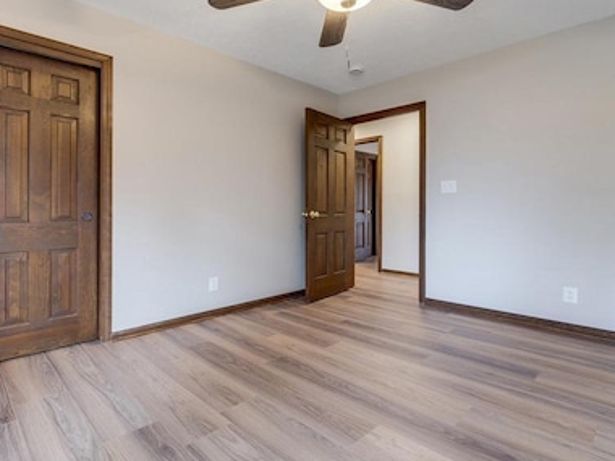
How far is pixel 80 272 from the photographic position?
2.45m

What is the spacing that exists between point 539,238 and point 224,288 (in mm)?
2820

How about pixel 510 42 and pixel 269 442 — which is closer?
pixel 269 442

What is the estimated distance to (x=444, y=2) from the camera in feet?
6.12

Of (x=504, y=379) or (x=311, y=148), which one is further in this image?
(x=311, y=148)

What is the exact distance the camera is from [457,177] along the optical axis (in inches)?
144

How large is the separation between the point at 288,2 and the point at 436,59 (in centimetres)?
175

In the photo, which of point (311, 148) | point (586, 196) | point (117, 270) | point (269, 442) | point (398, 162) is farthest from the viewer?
point (398, 162)

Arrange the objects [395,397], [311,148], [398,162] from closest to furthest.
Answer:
[395,397] → [311,148] → [398,162]

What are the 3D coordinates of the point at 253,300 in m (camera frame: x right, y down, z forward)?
(-0.59, 0.70, 3.63)

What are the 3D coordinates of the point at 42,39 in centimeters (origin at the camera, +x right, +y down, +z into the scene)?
(-176, -127, 211)

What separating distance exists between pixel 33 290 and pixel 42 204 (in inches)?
23.0

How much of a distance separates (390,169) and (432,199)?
84.1 inches

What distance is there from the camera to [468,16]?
2.72 m

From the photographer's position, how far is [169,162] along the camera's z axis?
2.83 m

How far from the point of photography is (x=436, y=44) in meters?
3.16

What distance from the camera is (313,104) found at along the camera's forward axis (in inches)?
164

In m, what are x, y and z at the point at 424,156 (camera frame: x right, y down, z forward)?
(1.21, -0.81, 3.86)

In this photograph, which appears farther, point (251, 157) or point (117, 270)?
point (251, 157)

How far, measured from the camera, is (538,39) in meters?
3.13

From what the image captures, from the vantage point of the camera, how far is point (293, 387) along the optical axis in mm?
2061

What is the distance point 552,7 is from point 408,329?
265 cm

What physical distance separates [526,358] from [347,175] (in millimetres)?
2590
